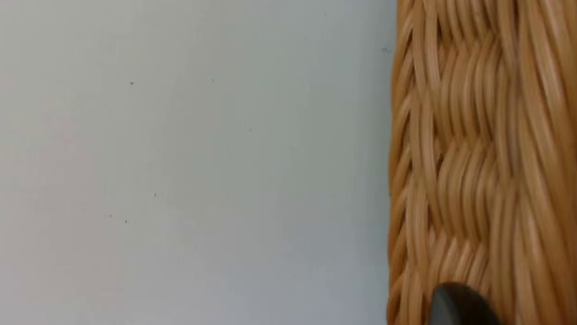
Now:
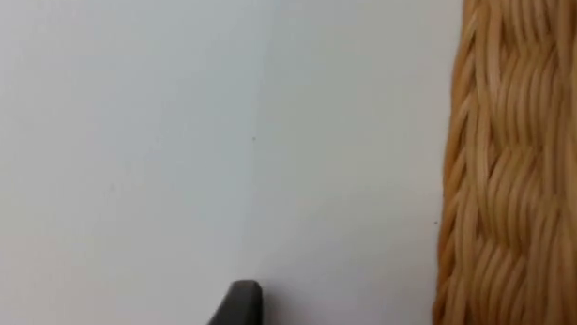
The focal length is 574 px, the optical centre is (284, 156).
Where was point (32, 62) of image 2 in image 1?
out of view
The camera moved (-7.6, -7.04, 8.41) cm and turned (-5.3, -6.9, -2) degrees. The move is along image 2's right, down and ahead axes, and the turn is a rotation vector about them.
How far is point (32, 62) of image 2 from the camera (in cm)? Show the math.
Same point in image 1: out of view, so can't triangulate
Depth ≈ 13.2 cm
